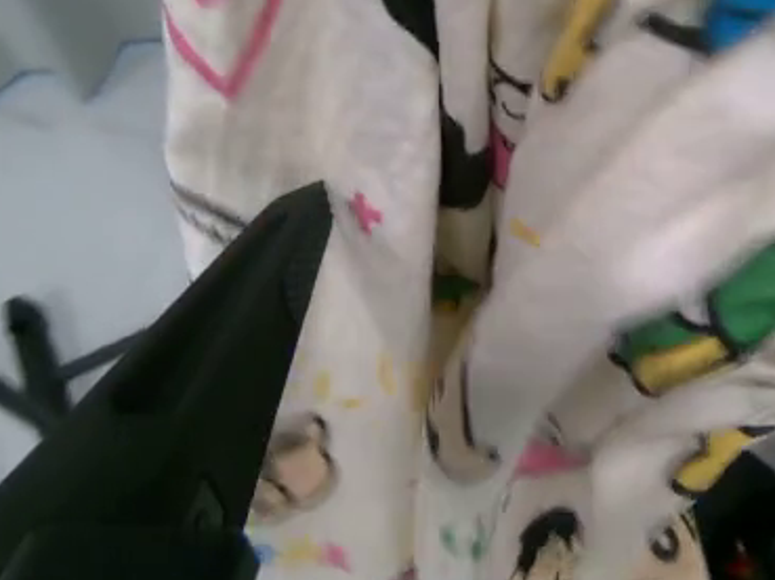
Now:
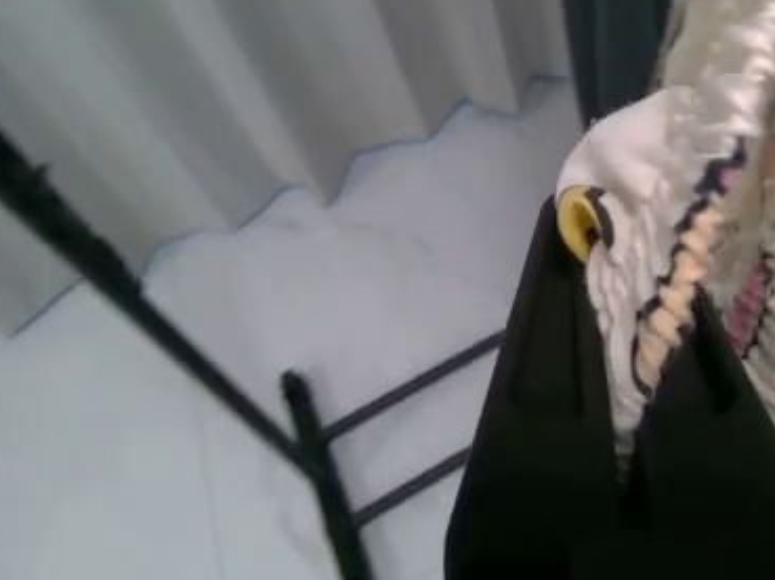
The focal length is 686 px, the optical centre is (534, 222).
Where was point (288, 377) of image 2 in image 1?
[16, 305]
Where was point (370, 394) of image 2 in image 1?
[122, 328]
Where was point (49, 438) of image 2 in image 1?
out of view
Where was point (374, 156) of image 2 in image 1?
[149, 50]
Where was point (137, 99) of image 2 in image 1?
out of view
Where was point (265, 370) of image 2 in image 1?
out of view
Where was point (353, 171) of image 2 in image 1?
[120, 64]
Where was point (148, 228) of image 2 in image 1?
out of view
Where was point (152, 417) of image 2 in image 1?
out of view
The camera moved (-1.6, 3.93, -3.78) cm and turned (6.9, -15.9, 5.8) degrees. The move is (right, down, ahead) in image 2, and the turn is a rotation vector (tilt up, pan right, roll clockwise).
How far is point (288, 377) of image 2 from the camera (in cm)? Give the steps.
In image 1: (16, 305)
Lens distortion: too large to triangulate
Depth by eye: about 103.1 cm
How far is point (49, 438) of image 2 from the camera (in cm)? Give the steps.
In image 1: out of view, so can't triangulate
Depth by eye: about 106.7 cm
